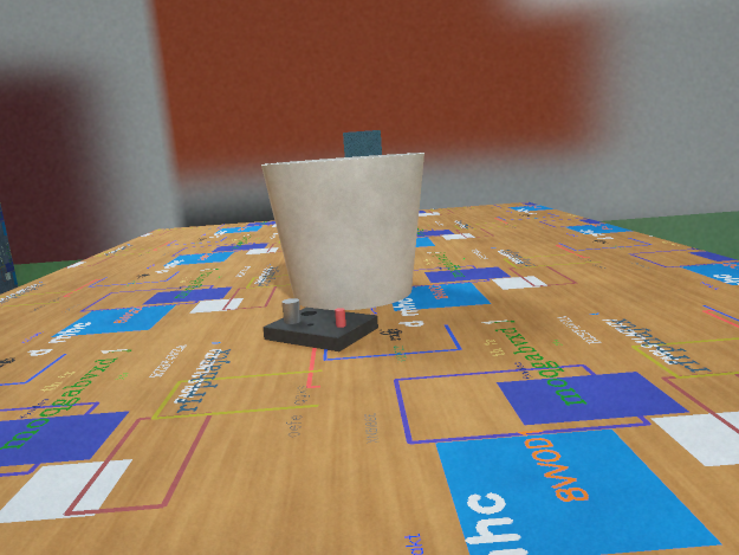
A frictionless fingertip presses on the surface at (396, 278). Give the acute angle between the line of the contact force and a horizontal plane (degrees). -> 8°
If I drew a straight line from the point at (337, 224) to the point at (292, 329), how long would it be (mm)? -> 91 millimeters
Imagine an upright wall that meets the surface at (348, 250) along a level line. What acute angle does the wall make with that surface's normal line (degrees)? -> 82°
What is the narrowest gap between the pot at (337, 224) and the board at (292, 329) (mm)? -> 23 millimeters
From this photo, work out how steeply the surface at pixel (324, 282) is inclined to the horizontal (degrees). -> 82°
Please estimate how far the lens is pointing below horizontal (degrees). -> 13°
